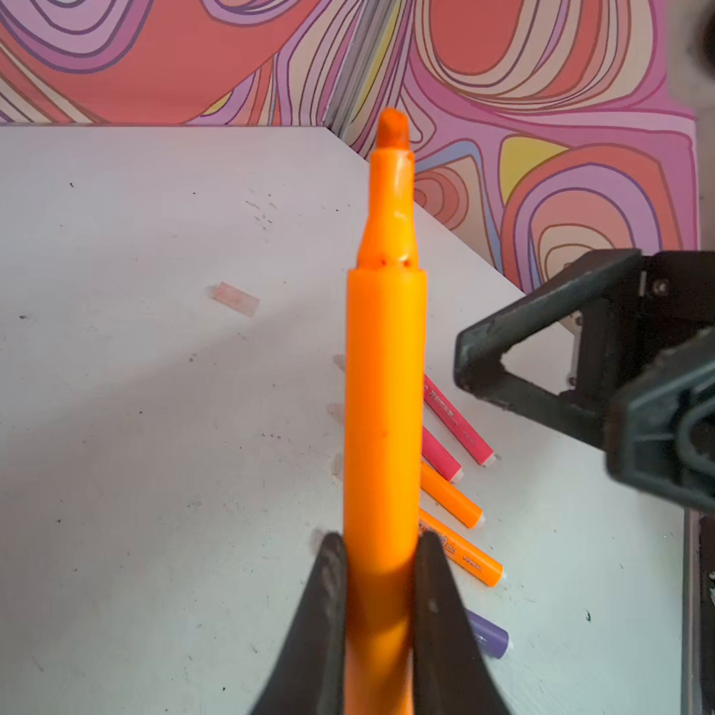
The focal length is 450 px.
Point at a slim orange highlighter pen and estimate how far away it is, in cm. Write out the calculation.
Pixel: (384, 283)
Opposite edges: (345, 411), (421, 413)
Apparent size = √((421 - 345)² + (413 - 411)²) = 76 px
Real size ≈ 1.4 cm
Distance from the camera = focal length · real size / apparent size = 450 · 1.4 / 76 = 8.3 cm
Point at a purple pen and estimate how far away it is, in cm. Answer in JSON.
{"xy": [496, 630], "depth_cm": 27.9}
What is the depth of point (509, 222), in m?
0.717
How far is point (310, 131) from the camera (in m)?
0.741
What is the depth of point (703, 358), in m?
0.085
